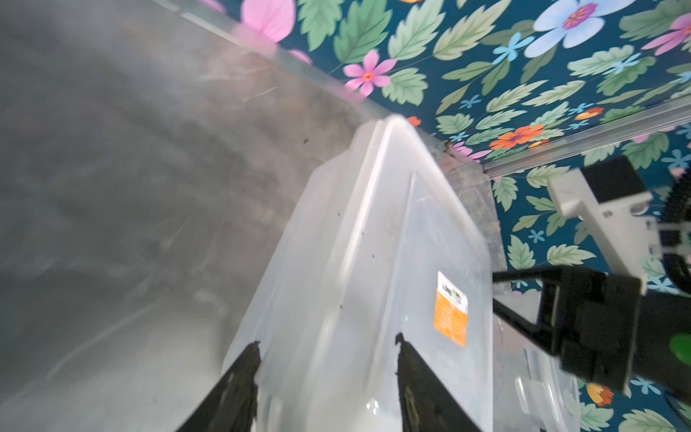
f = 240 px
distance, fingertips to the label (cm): 12.4
